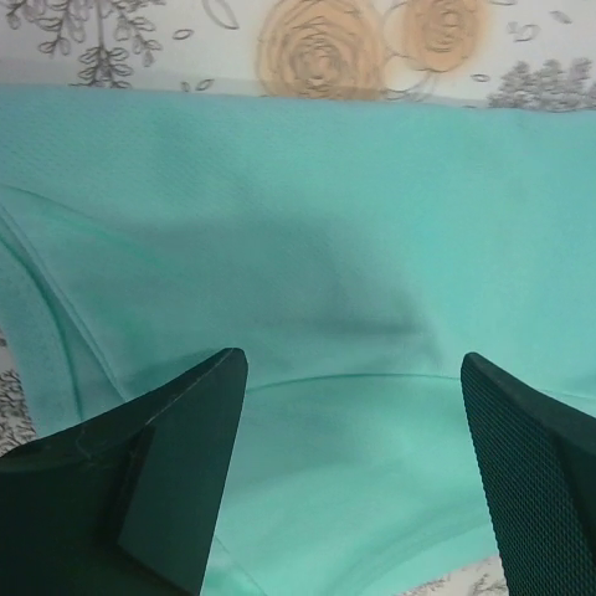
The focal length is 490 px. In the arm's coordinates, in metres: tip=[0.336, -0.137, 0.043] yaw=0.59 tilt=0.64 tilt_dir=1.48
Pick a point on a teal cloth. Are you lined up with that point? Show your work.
Teal cloth: pixel (359, 245)
Going straight down, the gripper lands at: (325, 334)
Gap right in the image: about 0.013 m
Gap up in the image: about 0.030 m
Image right, in the arm's axes = (cos(yaw), sin(yaw)) = (cos(0.59), sin(0.59)) = (0.831, 0.556)
Image up, in the arm's axes = (-sin(yaw), cos(yaw)) = (-0.556, 0.831)
Move = gap right * image right + gap up * image up = 0.013 * (0.831, 0.556) + 0.030 * (-0.556, 0.831) = (-0.006, 0.032) m
Target = tip + move = (0.336, -0.137) + (-0.006, 0.032) = (0.330, -0.105) m
Distance to move = sqrt((-0.006)^2 + 0.032^2) = 0.033 m
Lined up (within 0.02 m)? 0.033 >= 0.02, so no
